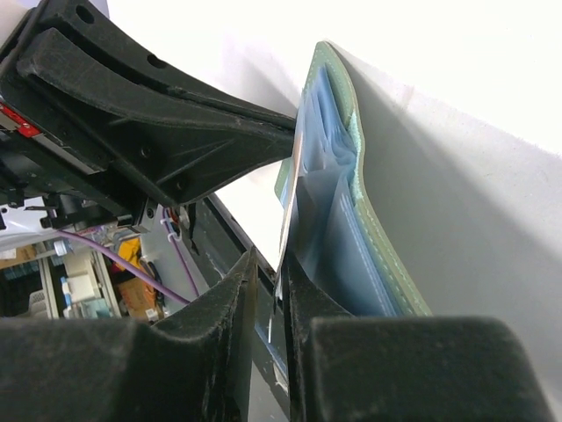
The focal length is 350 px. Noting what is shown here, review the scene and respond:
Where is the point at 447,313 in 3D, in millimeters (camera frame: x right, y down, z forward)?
(69, 42, 143)

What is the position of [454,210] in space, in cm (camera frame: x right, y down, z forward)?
(6.4, -0.1, 12.8)

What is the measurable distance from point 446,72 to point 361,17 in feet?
0.15

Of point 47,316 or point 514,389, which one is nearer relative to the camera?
point 514,389

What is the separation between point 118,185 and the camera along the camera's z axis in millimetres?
181

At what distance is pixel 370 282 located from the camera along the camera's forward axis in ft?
0.33

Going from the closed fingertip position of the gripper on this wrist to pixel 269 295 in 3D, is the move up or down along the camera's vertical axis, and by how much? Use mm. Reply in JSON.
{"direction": "down", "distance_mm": 53}

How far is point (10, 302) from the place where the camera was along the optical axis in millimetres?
2326

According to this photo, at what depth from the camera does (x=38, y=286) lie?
7.991 ft

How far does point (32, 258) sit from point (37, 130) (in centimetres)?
280.6

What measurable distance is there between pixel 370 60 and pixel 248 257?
9.5 cm

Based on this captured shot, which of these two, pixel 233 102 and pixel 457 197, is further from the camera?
pixel 233 102

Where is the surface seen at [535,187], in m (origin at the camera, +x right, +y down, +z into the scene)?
(0.076, -0.008, 0.103)

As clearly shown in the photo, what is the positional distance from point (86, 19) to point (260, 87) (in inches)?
3.96

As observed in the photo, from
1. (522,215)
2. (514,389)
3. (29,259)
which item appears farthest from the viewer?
(29,259)

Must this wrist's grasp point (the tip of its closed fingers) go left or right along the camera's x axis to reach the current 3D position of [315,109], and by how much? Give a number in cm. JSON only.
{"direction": "right", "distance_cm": 2.0}

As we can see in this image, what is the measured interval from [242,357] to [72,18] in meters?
0.15

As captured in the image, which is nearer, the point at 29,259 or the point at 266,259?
the point at 266,259

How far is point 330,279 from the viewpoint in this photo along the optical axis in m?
0.12

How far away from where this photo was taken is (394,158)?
0.477ft

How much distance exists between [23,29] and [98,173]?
0.213 feet

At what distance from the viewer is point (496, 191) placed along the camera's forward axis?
0.372ft

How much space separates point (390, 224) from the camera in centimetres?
15.7

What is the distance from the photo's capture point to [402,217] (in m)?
0.15

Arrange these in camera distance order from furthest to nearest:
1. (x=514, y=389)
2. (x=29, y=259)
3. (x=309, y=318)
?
(x=29, y=259)
(x=309, y=318)
(x=514, y=389)

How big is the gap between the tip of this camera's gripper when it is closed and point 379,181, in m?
0.06

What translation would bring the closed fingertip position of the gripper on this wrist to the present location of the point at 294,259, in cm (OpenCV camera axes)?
(1.0, -0.2, -1.9)
